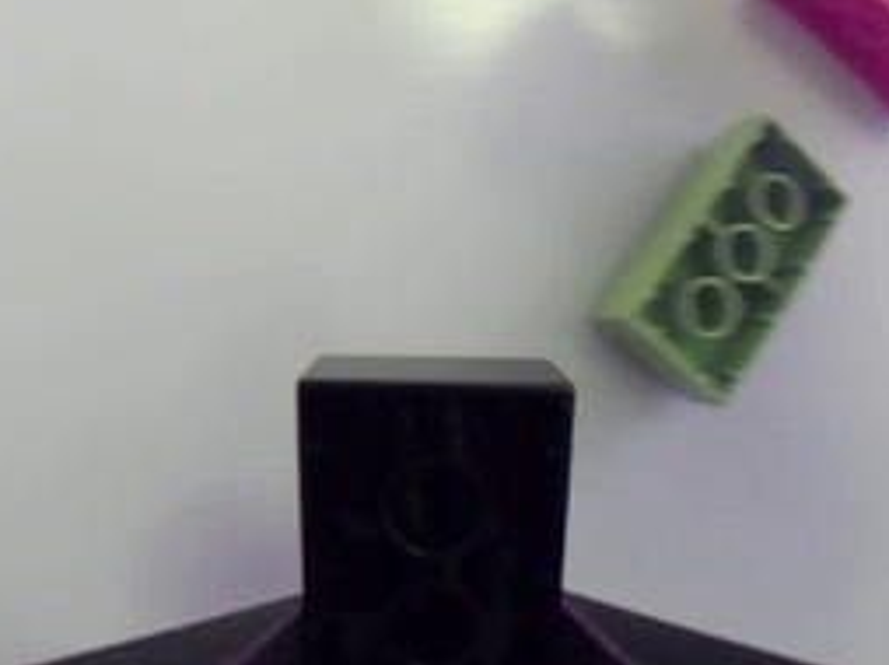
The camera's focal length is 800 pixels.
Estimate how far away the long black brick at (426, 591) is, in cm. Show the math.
Physical size ≈ 3.3 cm
Endpoints: (302, 591), (558, 591)
Size in pixels = 558 - 302 = 256 px
Depth = focal length · physical size / size in pixels = 800 · 3.3 / 256 = 10.3 cm
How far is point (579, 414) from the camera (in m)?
0.183
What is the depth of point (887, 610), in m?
0.205
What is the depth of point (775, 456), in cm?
19.3
